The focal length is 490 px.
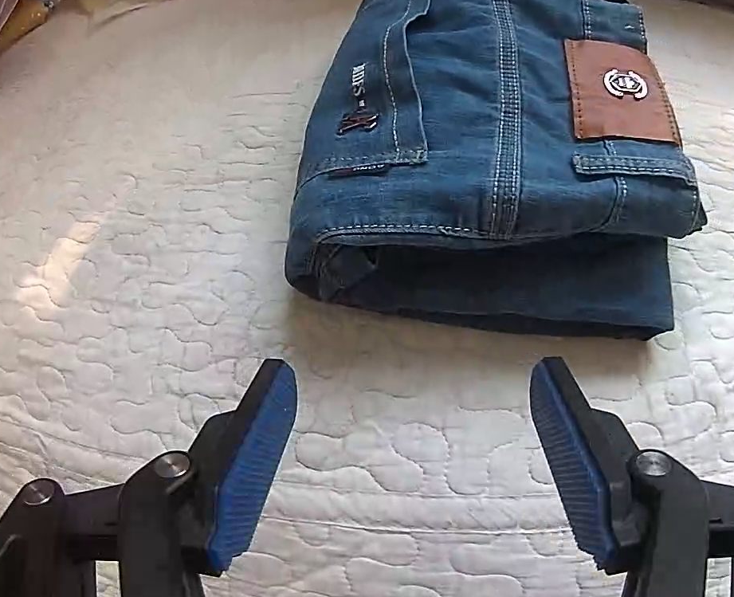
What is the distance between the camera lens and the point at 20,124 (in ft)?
1.099

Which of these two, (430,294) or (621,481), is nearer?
(621,481)

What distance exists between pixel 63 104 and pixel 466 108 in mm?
342

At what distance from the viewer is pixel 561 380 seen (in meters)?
0.103

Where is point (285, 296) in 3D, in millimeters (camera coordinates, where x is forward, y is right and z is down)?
(221, -37, -1)

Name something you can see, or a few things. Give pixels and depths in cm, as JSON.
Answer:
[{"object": "bed", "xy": [118, 276], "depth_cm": 23.7}, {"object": "folded pants", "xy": [492, 148], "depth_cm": 18.5}]

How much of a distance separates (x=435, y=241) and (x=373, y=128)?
2.41 inches

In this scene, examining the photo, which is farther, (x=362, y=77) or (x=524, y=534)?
(x=362, y=77)

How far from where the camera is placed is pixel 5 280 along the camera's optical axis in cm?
24.4

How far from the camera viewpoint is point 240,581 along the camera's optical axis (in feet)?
0.575

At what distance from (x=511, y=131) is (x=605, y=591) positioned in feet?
0.644

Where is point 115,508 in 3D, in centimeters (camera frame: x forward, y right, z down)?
(7.5, -4.6, 3.9)

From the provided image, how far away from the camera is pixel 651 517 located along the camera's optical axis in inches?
2.51

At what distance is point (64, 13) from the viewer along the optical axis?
0.453 m

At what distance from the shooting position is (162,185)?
0.266m

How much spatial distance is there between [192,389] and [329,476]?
7.0cm

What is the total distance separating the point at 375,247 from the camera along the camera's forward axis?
0.622 feet

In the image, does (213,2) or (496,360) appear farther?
(213,2)
